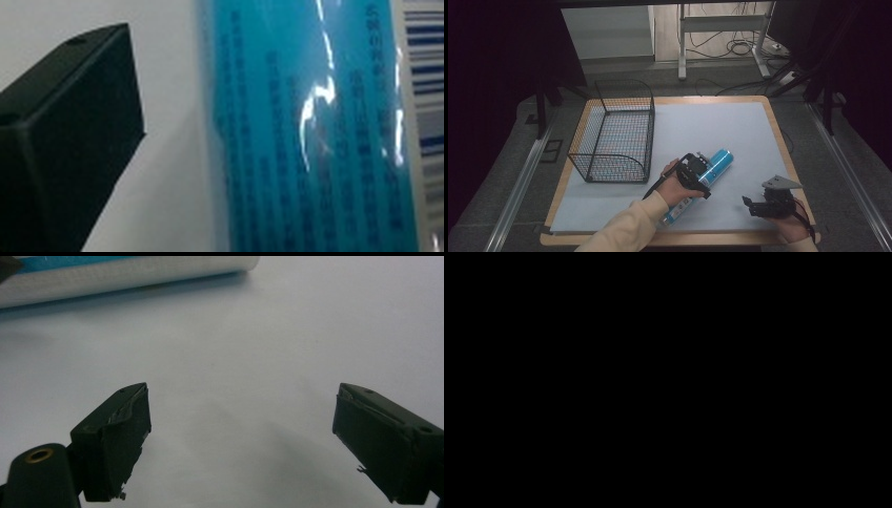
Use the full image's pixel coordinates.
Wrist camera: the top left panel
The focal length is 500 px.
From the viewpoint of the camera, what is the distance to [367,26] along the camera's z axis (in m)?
0.08

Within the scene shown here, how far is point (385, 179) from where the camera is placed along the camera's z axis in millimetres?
77

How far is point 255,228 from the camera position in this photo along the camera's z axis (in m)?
0.09

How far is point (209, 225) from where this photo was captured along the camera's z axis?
5.77 inches

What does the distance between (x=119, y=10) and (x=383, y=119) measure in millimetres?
97

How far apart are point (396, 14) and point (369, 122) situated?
0.02 meters

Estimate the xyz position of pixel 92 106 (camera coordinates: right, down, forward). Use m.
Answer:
(-0.021, -0.004, 0.087)

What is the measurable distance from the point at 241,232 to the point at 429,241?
3.1 centimetres

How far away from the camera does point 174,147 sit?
0.15 metres

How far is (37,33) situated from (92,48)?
7.2cm

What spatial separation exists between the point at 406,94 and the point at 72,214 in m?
0.06

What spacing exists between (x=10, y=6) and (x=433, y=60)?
0.13m

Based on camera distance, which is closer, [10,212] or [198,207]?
[10,212]

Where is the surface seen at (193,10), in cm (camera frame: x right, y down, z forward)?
(-0.8, -3.4, 14.5)

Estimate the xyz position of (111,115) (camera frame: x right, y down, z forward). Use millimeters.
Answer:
(-19, -2, 93)

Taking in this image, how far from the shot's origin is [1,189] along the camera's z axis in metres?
0.07

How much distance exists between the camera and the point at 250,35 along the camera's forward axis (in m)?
0.09

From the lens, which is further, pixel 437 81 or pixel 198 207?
pixel 198 207

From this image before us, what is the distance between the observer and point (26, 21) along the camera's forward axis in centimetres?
15.4

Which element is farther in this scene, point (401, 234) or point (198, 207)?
point (198, 207)

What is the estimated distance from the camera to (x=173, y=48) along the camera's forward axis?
0.15 m
